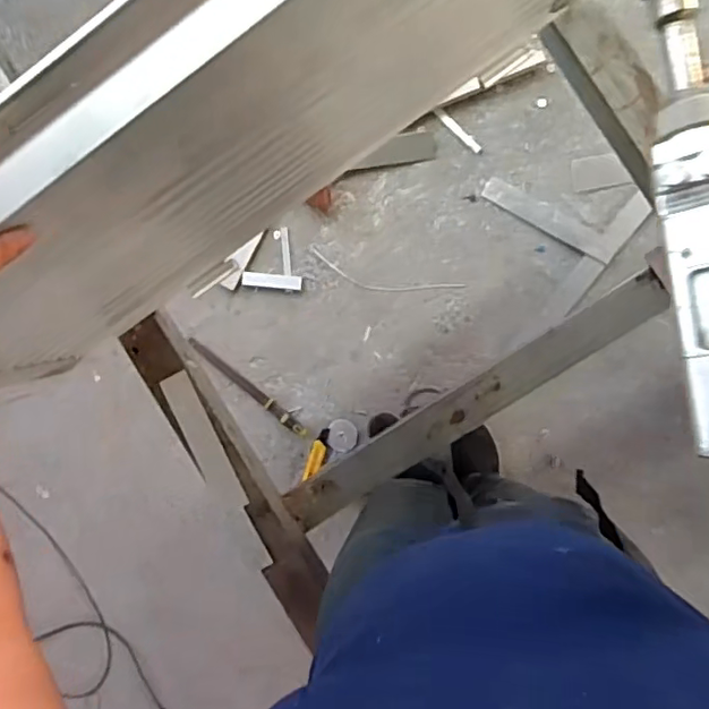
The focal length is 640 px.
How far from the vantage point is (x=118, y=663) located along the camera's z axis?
1.517 meters

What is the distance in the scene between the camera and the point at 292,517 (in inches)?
44.16

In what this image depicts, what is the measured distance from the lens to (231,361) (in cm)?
150.2

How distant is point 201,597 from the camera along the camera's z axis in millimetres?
1502

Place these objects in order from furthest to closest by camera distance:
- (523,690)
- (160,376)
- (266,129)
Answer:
(160,376) → (266,129) → (523,690)

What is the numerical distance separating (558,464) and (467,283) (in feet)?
1.543

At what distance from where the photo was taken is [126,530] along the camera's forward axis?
1501 millimetres

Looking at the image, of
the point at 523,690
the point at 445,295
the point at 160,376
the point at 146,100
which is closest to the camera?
the point at 523,690

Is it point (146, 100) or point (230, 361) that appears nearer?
point (146, 100)

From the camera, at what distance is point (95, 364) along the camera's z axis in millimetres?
1548

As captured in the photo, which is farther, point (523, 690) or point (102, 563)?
point (102, 563)

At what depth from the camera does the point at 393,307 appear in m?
1.471

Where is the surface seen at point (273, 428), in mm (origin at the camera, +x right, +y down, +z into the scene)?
(-191, 176, 1499)

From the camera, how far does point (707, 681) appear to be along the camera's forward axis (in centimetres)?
28.7

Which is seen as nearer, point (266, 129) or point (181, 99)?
point (181, 99)

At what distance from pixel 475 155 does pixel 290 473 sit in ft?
2.782

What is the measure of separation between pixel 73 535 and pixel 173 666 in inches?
15.84

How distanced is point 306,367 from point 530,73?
32.57 inches

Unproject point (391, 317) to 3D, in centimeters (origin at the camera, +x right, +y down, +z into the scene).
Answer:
(8.4, -8.3, 147.0)

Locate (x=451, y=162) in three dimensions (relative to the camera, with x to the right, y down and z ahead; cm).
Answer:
(21.9, -43.2, 147.5)

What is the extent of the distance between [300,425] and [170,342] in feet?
1.519

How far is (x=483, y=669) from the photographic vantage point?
0.315 m

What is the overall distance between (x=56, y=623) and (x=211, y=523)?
17.52 inches
